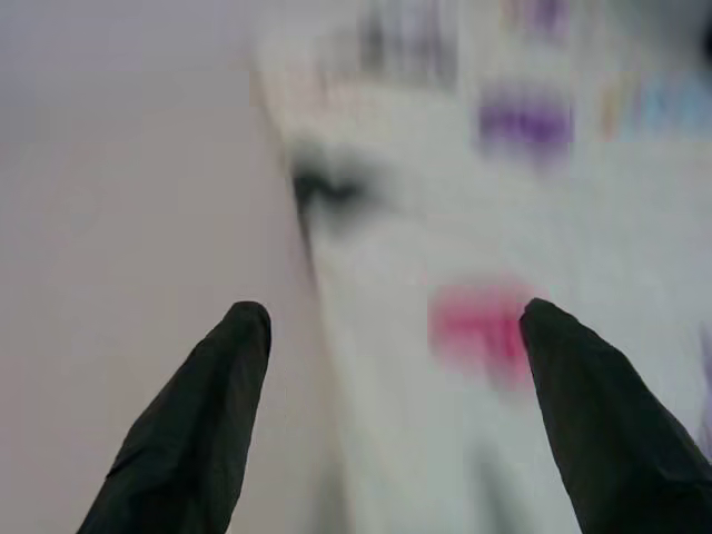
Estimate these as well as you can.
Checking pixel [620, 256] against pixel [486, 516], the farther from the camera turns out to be pixel [620, 256].
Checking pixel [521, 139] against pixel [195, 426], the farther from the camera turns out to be pixel [521, 139].
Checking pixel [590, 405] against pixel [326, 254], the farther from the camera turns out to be pixel [326, 254].
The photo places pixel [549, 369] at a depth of 9.1 cm.
